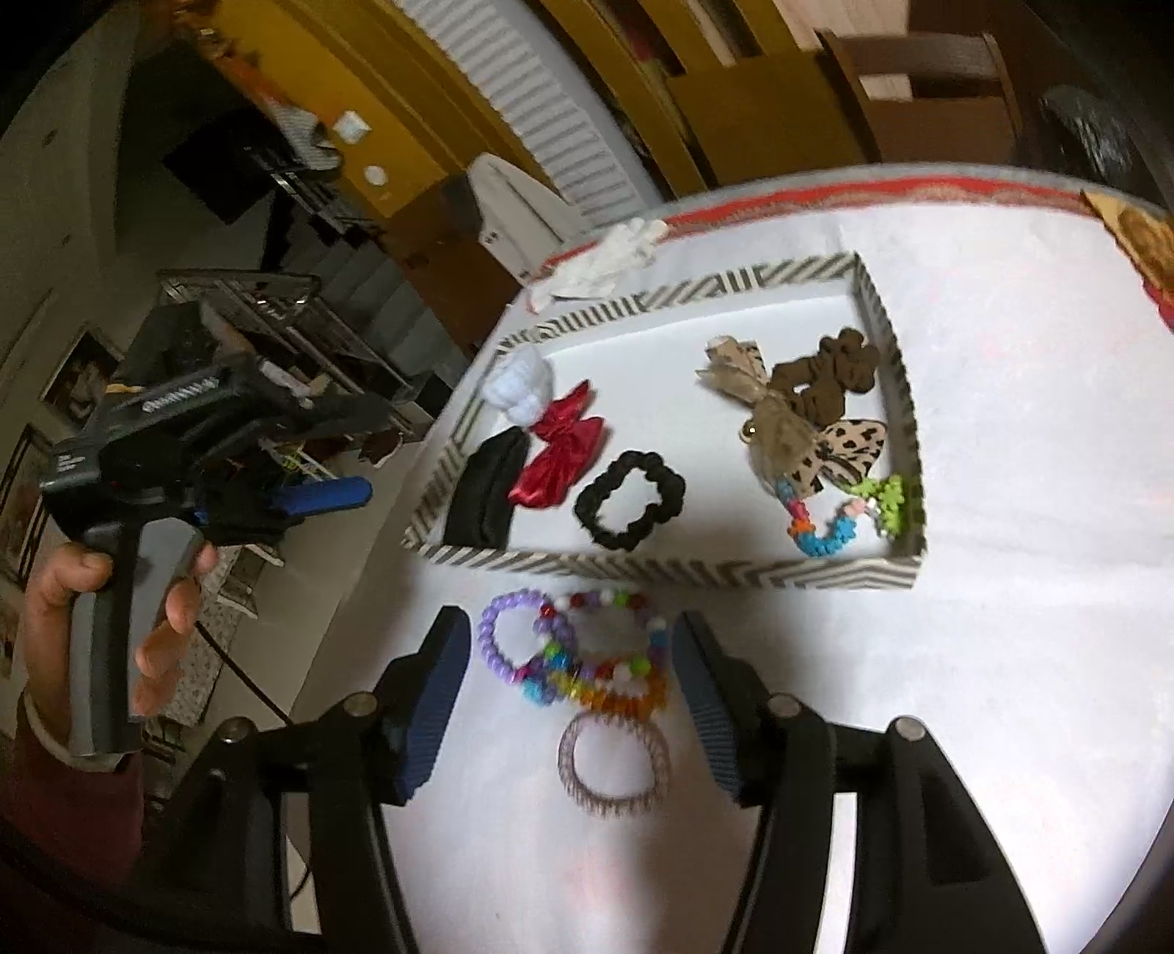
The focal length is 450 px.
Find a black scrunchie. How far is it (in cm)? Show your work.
Pixel: (670, 485)
Opposite edges: (592, 537), (668, 467)
Size in the image = √((668 − 592)² + (537 − 467)²) = 103 px
Physical size ≈ 6.1 cm
Depth = focal length × physical size / size in the image = 450 × 6.1 / 103 = 26.7 cm
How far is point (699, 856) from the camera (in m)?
0.146
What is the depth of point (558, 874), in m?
0.170
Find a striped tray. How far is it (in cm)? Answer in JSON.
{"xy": [829, 282], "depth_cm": 25.5}
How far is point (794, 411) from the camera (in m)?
0.212
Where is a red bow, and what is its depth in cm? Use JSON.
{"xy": [572, 439], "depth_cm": 30.2}
